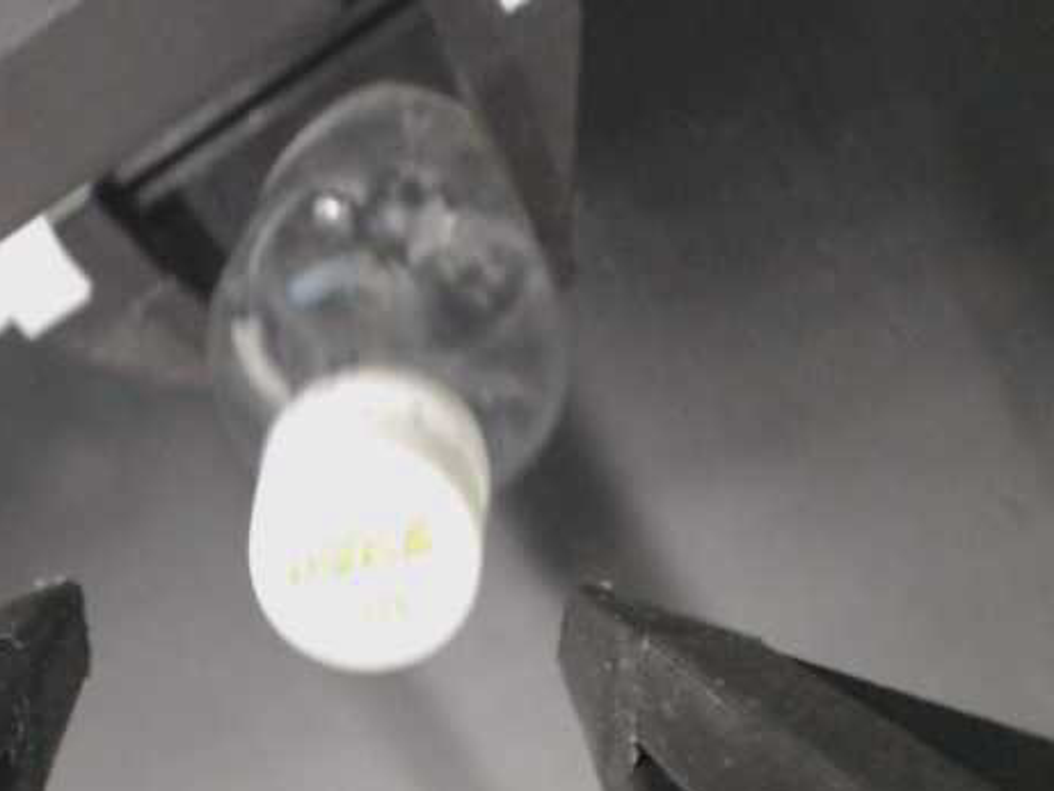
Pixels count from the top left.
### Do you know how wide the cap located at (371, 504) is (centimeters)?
3 centimeters

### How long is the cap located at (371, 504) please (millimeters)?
43 millimeters

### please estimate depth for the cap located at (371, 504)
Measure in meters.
0.20 meters

